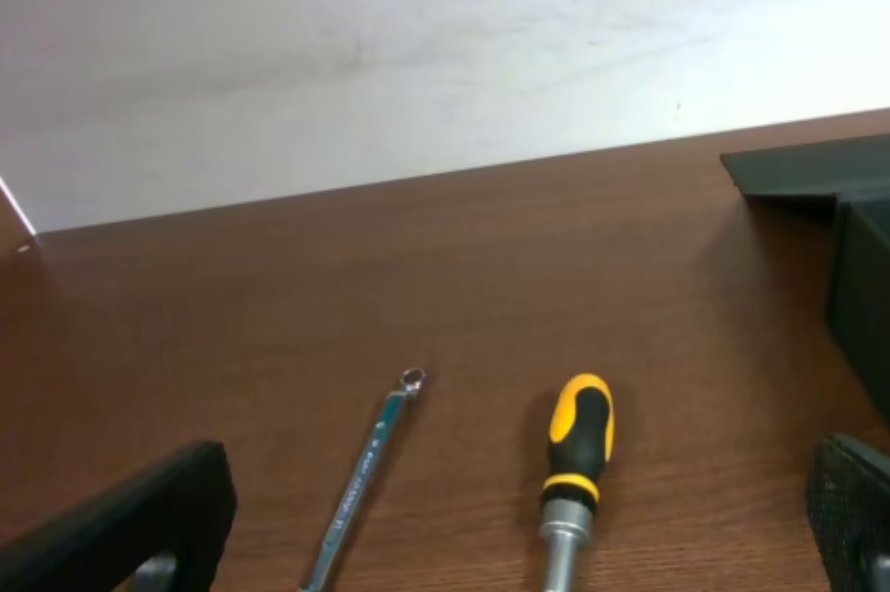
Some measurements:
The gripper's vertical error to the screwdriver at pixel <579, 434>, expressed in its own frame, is 0.124 m down.
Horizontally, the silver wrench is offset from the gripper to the left.
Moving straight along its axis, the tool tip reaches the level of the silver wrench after 0.218 m.
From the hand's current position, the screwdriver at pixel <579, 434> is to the right.
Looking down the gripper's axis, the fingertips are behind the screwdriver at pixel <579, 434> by 0.143 m.
